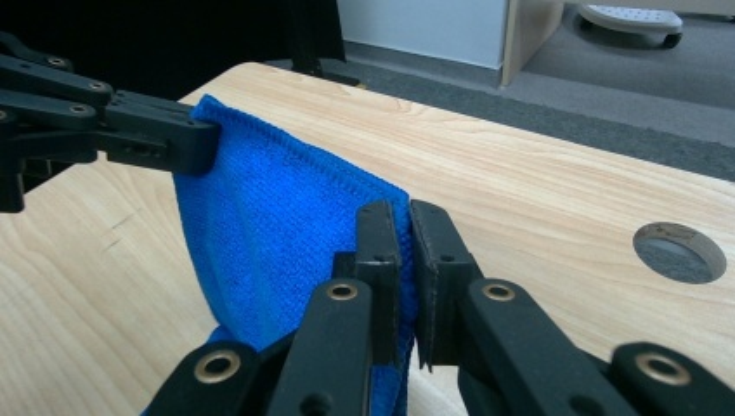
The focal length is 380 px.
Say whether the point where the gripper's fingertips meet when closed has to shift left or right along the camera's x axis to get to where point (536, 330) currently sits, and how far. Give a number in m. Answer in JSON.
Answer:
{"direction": "right", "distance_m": 0.018}

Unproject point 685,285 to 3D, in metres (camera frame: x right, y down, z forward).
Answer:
(0.197, 0.048, 0.231)

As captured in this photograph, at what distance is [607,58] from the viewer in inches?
56.72

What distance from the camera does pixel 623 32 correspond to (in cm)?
155.5

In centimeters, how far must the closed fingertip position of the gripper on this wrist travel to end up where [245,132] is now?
8.1

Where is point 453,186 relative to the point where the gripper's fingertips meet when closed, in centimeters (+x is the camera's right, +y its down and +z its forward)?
(6.4, -2.4, 20.6)

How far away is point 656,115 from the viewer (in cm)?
117.3

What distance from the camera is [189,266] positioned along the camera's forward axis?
0.990 ft

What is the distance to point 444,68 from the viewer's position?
1535mm

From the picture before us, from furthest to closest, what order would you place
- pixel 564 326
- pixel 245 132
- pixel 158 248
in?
1. pixel 158 248
2. pixel 564 326
3. pixel 245 132

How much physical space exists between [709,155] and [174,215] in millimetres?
1323

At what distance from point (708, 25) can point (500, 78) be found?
88.0cm

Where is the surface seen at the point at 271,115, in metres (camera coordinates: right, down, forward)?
(-0.112, -0.108, 0.440)

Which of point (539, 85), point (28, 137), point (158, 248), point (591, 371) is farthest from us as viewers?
point (539, 85)

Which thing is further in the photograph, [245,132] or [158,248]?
[158,248]

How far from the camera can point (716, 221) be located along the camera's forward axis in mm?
258

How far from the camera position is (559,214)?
283mm

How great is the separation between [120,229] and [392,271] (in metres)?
0.355

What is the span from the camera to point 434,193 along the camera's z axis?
31.6 cm

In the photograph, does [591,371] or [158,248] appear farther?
[158,248]

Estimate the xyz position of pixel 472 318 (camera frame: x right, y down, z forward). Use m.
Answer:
(0.019, 0.020, 0.067)

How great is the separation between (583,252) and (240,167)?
0.754ft

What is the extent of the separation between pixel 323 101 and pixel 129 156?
1.040 feet

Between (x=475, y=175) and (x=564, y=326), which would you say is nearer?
(x=564, y=326)

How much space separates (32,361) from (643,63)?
1.801 m

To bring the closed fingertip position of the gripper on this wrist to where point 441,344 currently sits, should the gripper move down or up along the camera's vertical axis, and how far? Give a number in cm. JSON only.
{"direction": "down", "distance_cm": 2.2}

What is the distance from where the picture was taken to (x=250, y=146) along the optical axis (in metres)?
0.154
